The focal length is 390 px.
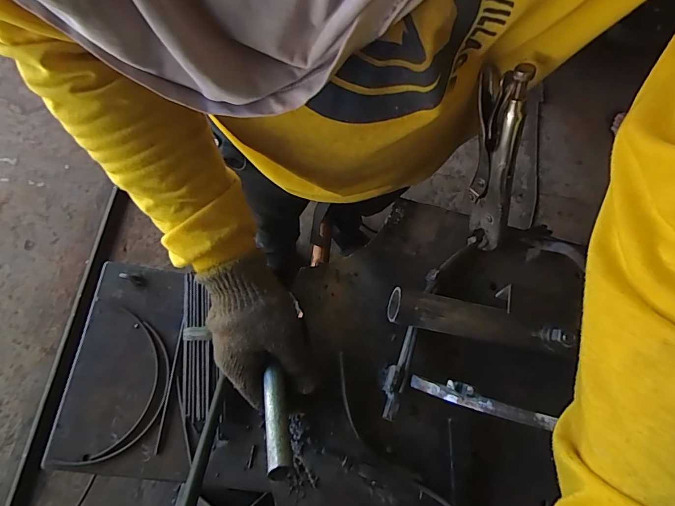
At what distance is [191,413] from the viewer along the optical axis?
24.64 inches

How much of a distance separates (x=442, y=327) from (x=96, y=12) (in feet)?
1.063

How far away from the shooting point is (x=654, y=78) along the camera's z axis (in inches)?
8.86

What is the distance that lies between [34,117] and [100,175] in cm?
30.7

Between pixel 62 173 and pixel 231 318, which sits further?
pixel 62 173

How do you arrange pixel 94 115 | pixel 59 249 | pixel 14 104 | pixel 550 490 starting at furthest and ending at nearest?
pixel 14 104 > pixel 59 249 > pixel 550 490 > pixel 94 115

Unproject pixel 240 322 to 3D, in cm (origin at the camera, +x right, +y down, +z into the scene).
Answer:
(-8.0, 5.8, 32.7)

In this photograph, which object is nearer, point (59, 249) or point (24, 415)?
point (24, 415)

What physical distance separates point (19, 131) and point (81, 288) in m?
0.619

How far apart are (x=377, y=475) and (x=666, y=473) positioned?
0.228m

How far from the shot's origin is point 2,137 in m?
1.287

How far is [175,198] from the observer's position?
1.031 feet

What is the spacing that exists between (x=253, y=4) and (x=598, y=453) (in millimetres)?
306

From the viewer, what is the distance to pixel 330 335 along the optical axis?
1.234 ft

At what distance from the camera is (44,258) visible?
116.4 cm

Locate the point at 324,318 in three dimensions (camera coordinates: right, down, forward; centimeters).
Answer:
(-1.2, 6.3, 38.0)

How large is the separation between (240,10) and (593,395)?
0.289m

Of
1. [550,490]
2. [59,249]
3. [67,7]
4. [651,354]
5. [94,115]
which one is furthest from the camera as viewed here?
[59,249]

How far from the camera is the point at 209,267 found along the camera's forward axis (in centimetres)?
33.0

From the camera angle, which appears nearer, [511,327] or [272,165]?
[511,327]

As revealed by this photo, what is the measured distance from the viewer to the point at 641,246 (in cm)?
21.1

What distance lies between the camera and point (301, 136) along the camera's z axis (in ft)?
1.041

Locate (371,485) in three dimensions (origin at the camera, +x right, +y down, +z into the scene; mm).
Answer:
(31, 210, 358)
